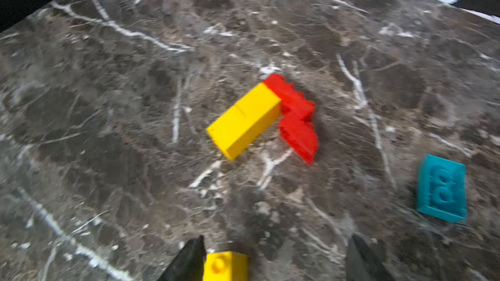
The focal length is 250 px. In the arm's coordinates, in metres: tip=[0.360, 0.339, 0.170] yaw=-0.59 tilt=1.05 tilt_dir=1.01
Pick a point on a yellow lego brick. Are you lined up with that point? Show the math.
Yellow lego brick: at (252, 114)
Where the gripper would land, going straight down: (280, 269)
Gap right in the image ≈ -0.026 m
Gap up in the image ≈ 0.128 m
Image right, in the arm's axes = (cos(yaw), sin(yaw)) = (cos(-0.59), sin(-0.59)) = (0.831, -0.556)
Image up, in the arm's axes = (-sin(yaw), cos(yaw)) = (0.556, 0.831)
Move = gap right × image right + gap up × image up = -0.026 × (0.831, -0.556) + 0.128 × (0.556, 0.831) = (0.050, 0.121) m
Target = tip + move = (0.360, 0.339) + (0.050, 0.121) = (0.410, 0.460) m
Distance to move = √(0.050² + 0.121²) = 0.131 m
Lined up (within 0.02 m)? 0.131 ≥ 0.02, so no
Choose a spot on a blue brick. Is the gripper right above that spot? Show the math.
Blue brick: at (441, 175)
Where the gripper would land, going straight down: (280, 269)
Gap right in the image ≈ 0.152 m
Gap up in the image ≈ 0.069 m
Image right, in the arm's axes = (cos(yaw), sin(yaw)) = (cos(-0.59), sin(-0.59)) = (0.831, -0.556)
Image up, in the arm's axes = (-sin(yaw), cos(yaw)) = (0.556, 0.831)
Move = gap right × image right + gap up × image up = 0.152 × (0.831, -0.556) + 0.069 × (0.556, 0.831) = (0.165, -0.027) m
Target = tip + move = (0.360, 0.339) + (0.165, -0.027) = (0.525, 0.312) m
Distance to move = √(0.165² + (-0.027)²) = 0.167 m
Lined up (within 0.02 m)? 0.167 ≥ 0.02, so no
